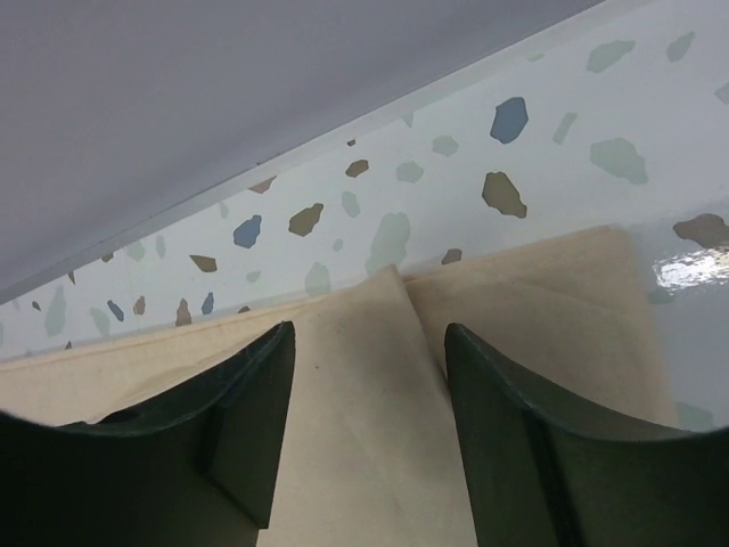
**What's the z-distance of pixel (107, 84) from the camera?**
Approximately 0.141m.

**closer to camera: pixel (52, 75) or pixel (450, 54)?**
Pixel (52, 75).

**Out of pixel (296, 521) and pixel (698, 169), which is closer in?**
Pixel (698, 169).

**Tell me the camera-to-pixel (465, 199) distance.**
Approximately 0.162m.

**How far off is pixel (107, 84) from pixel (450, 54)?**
Approximately 0.117m.

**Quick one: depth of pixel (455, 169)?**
Approximately 0.163m.

